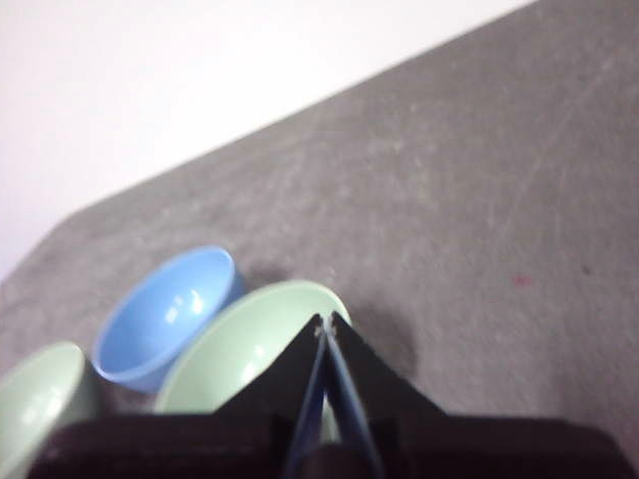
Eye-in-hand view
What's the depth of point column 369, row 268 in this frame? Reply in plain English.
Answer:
The range from the camera to point column 369, row 268 is 384 millimetres.
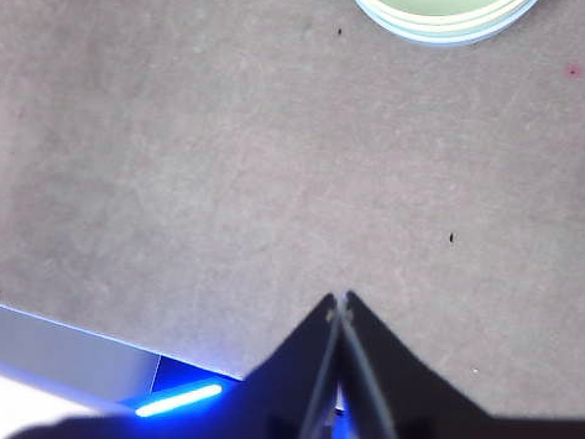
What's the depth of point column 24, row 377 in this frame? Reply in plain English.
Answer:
The range from the camera to point column 24, row 377 is 453 millimetres.
